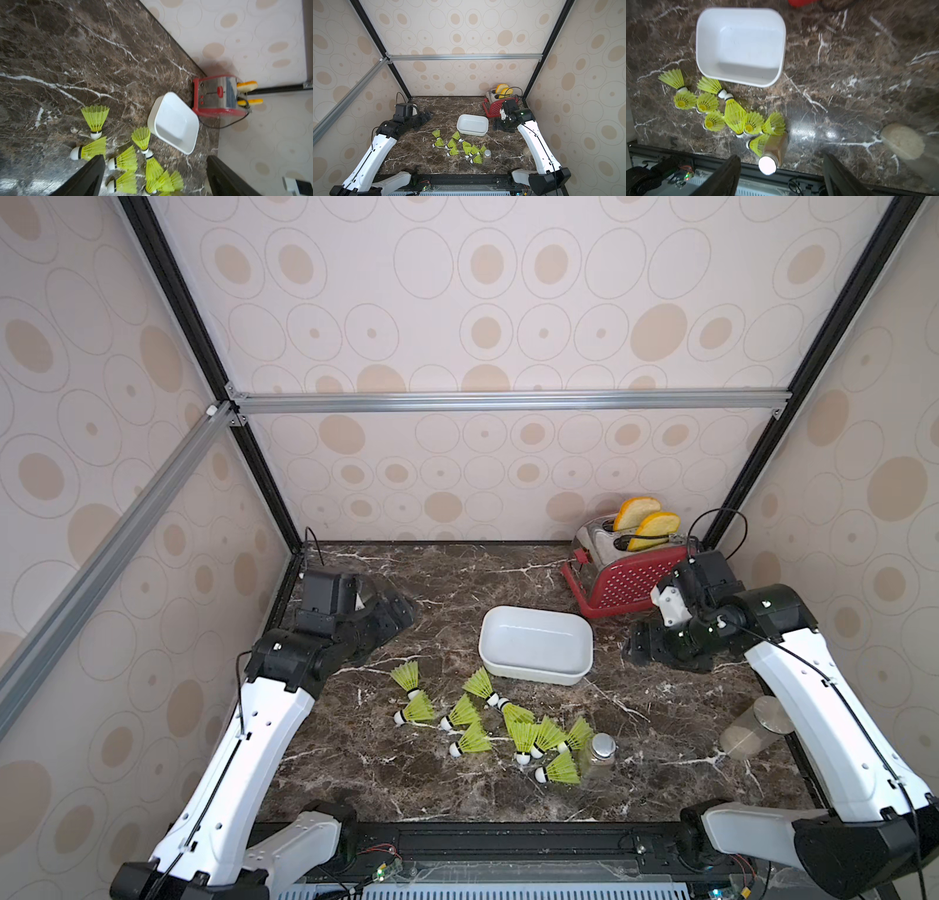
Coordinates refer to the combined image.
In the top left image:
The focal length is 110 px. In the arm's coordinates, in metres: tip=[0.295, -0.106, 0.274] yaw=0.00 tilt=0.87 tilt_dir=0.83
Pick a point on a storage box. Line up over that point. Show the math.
Storage box: pixel (174, 122)
Spot straight below the gripper: (97, 129)
Error right in the picture ~ 0.318 m
Error up in the picture ~ -0.002 m
Picture right, in the arm's axes = (cos(yaw), sin(yaw)) = (cos(0.00), sin(0.00)) = (1.000, 0.000)
Picture up, in the arm's axes = (-sin(yaw), cos(yaw)) = (0.000, 1.000)
Move = error right * picture right + error up * picture up = 0.318 * (1.000, 0.000) + (-0.002) * (0.000, 1.000) = (0.318, -0.002) m
Goal = tip + move = (0.295, -0.106) + (0.318, -0.002) = (0.613, -0.108) m
Length of the move = sqrt(0.318**2 + (-0.002)**2) = 0.318 m
Lined up to begin with (within 0.02 m)? 0.318 >= 0.02, so no
